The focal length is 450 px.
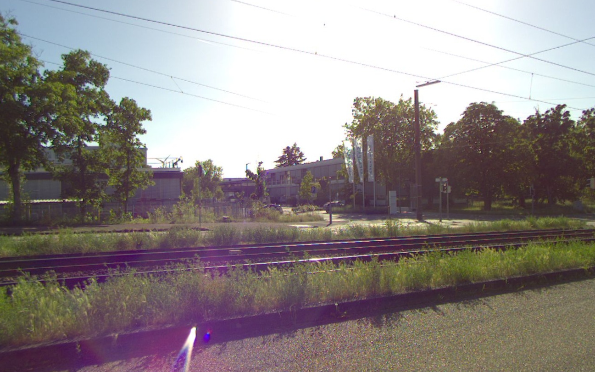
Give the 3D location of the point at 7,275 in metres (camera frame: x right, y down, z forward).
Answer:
(-5.01, 1.49, 7.34)

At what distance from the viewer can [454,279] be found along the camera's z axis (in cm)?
719

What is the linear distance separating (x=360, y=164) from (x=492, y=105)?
56.9 feet

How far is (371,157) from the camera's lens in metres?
67.5

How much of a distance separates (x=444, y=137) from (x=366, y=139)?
9639mm

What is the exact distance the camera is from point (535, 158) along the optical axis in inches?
2230

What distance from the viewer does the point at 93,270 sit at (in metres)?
7.61

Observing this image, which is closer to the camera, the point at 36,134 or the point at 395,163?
the point at 36,134

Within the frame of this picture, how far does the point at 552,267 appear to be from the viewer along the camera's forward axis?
29.0 feet

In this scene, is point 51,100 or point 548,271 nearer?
point 548,271

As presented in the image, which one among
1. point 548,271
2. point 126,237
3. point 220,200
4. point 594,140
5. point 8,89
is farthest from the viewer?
point 594,140

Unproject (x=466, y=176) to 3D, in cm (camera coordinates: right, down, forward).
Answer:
(1886, -101, 5310)

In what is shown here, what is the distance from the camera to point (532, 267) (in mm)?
8572

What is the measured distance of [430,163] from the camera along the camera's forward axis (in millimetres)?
58439

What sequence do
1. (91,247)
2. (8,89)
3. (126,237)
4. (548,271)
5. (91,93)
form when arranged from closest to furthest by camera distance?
(548,271) < (91,247) < (126,237) < (8,89) < (91,93)

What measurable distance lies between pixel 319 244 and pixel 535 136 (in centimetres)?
4607

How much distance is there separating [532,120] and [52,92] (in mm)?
52525

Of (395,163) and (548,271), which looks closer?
(548,271)

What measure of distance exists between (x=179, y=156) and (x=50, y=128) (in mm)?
26726

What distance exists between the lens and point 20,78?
21878 millimetres

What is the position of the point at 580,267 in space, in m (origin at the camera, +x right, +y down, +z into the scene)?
(5.50, 1.54, 9.40)

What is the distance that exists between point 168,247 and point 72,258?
8.99 feet

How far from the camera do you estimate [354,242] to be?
529 inches
